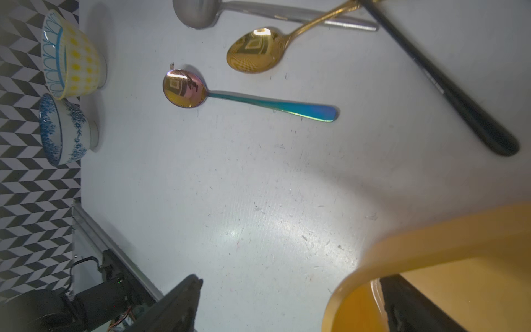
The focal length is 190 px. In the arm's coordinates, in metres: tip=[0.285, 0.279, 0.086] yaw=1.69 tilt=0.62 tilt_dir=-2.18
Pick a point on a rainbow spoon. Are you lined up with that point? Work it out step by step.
Rainbow spoon: at (247, 99)
Going straight down, the gripper lands at: (323, 230)
Gap right in the picture ≈ -0.075 m
Gap up in the picture ≈ 0.113 m
Picture right, in the arm's axes = (cos(yaw), sin(yaw)) = (cos(1.69), sin(1.69)) = (-0.119, 0.993)
Picture up, in the arm's axes = (-sin(yaw), cos(yaw)) = (-0.993, -0.119)
Move = gap right · picture right + gap up · picture up = -0.075 · (-0.119, 0.993) + 0.113 · (-0.993, -0.119) = (-0.103, -0.088) m
New position = tip + move = (0.285, 0.279) + (-0.103, -0.088) = (0.182, 0.191) m
Length of the move = √((-0.103)² + (-0.088)²) = 0.135 m
Lined up (within 0.02 m)? 0.135 ≥ 0.02, so no
